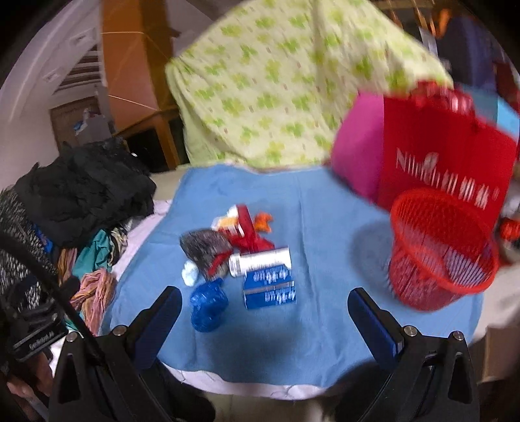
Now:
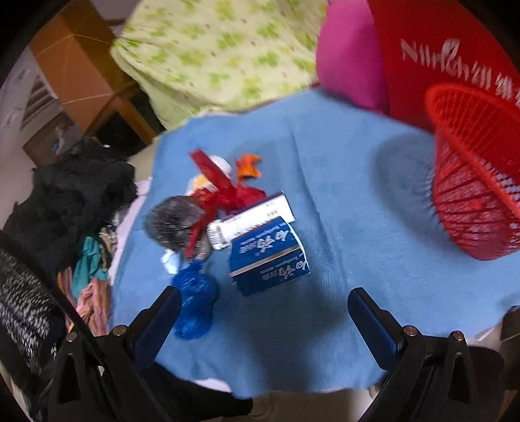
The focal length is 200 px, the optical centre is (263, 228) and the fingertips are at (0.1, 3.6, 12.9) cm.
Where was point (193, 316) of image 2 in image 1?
[209, 315]
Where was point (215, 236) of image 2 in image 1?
[233, 265]
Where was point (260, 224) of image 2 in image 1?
[268, 265]
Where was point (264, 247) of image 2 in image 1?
[270, 280]
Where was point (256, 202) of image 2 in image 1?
[267, 248]
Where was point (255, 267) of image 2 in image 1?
[262, 291]
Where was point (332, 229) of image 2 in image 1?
[315, 278]
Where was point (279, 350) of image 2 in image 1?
[266, 349]
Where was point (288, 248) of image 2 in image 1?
[286, 283]
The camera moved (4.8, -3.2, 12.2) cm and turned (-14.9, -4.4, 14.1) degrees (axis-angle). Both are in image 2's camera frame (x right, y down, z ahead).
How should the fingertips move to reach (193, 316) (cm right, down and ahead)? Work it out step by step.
Same point in image 1: (209, 315)
Lens distortion: too large to triangulate
Depth by eye ≈ 22.1 cm
Right of the camera ≈ -8.7 cm
Down from the camera ≈ 11.0 cm
From the fingertips = (right, down, depth) − fingertips = (-8.7, 11.0, 22.1) − (0.1, 3.6, 12.9) = (-8.8, 7.4, 9.2) cm
Would the fingertips close on that exact spot? no
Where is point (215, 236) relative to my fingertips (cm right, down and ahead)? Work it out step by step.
Same point in image 1: (233, 265)
Lens distortion: small
Without the rotation = (233, 265) rotated by (14.9, 4.4, -14.1) degrees = (252, 217)
Parallax in x = 252 − 215 = 37 px
Pixels from centre = 252 − 263 = -11 px
Depth = (focal length × move right − pixels from centre × move ahead) / parallax = (200 × 4.8 − (-11) × 12.2) / 37 = (960 − (-134.2)) / 37 = 1094.2 / 37 = 29.6 cm
Right of the camera = (x − centre x) × depth / focal length = (215 − 263) × 29.6 / 200 = -7.1 cm
Down from the camera = (y − centre y) × depth / focal length = (236 − 228) × 29.6 / 200 = 1.2 cm
From the fingertips = (right, down, depth) − fingertips = (-7.1, 1.2, 29.6) − (0.1, 3.6, 12.9) = (-7.2, -2.4, 16.7) cm
Would the fingertips close on that exact spot? no
